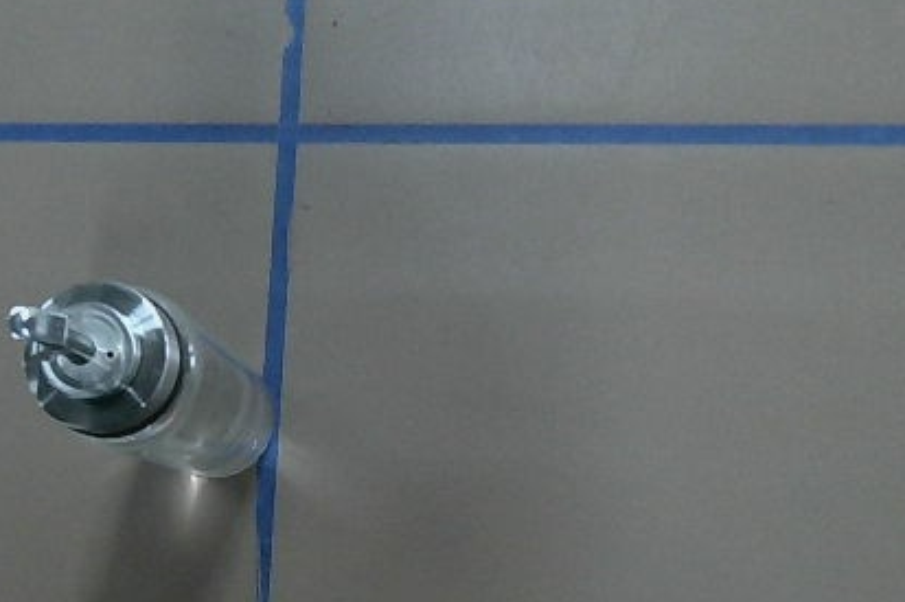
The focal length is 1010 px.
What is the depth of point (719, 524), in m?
0.470
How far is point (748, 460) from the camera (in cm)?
47.2
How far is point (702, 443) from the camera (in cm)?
47.5
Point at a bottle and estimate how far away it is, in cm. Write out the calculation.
Pixel: (123, 368)
Edges: (109, 445), (171, 302)
Span in pixels = √((171 - 109)² + (445 - 302)²) = 156 px
True span ≈ 5.4 cm
Distance = focal length × true span / span in pixels = 1010 × 5.4 / 156 = 35.0 cm
